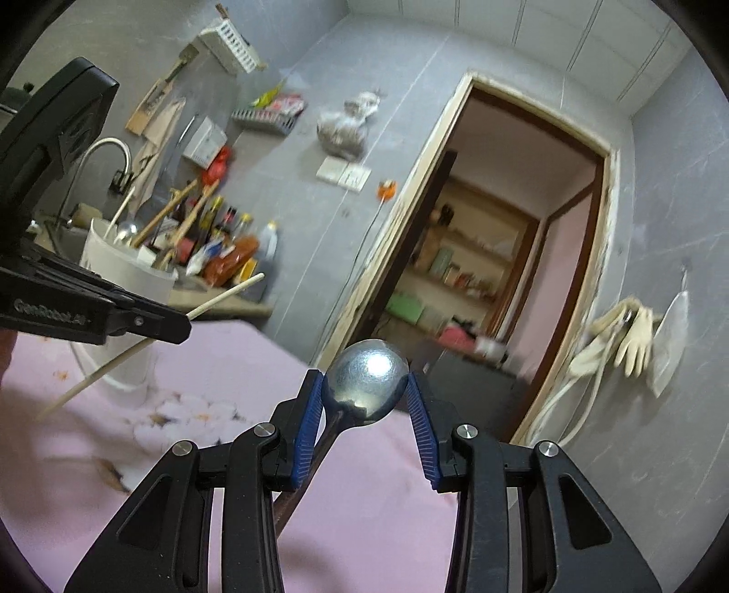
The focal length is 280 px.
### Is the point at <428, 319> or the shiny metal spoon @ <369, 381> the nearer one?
Closer: the shiny metal spoon @ <369, 381>

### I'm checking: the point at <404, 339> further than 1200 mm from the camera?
Yes.

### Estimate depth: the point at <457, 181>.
About 1985 mm from the camera.

